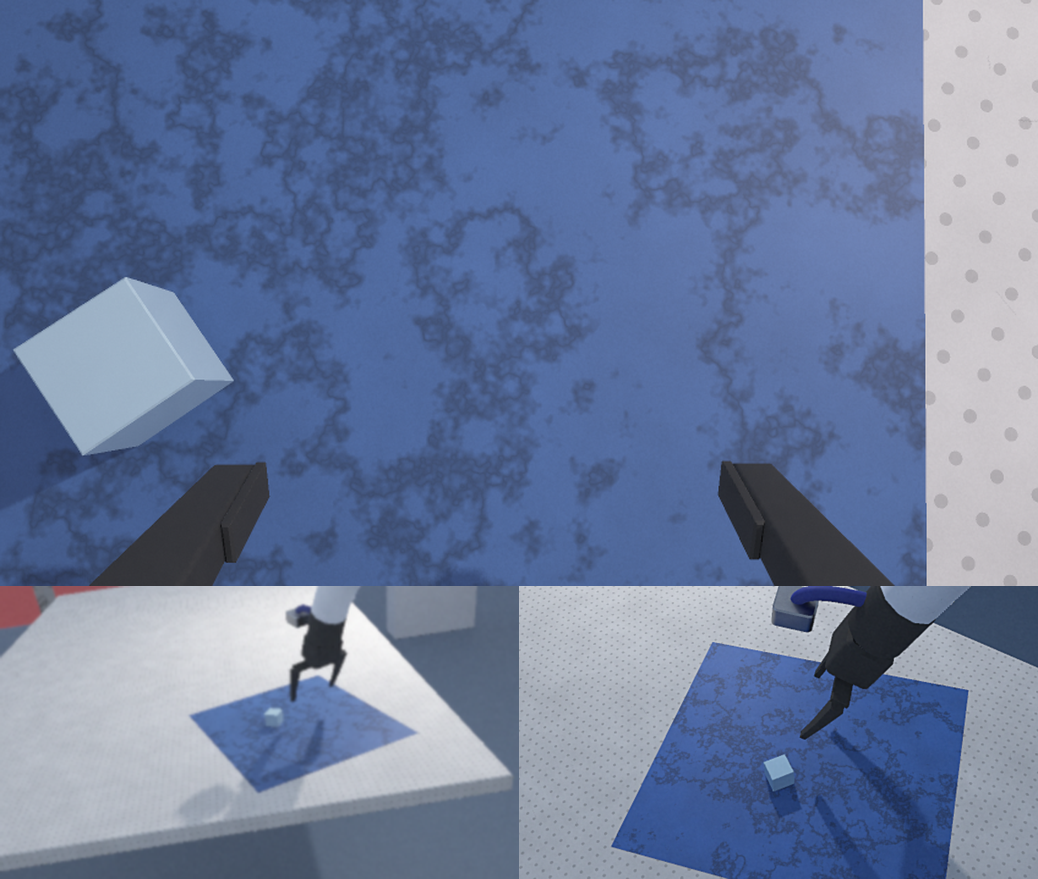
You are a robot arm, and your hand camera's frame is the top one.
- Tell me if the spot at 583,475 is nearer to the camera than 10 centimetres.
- No
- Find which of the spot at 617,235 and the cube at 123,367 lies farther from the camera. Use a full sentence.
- When the spot at 617,235 and the cube at 123,367 are compared by camera distance, the farther is the spot at 617,235.
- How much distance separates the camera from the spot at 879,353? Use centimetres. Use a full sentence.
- Seen from the camera, the spot at 879,353 lies at a depth of 19.2 centimetres.
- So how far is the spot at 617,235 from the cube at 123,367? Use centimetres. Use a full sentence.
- The estimated distance from the cube at 123,367 to the spot at 617,235 is 11.8 centimetres.
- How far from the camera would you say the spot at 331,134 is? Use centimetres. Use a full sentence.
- The range from the camera to the spot at 331,134 is 19.0 centimetres.
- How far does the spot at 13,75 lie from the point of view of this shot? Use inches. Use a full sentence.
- The range from the camera to the spot at 13,75 is 7.3 inches.
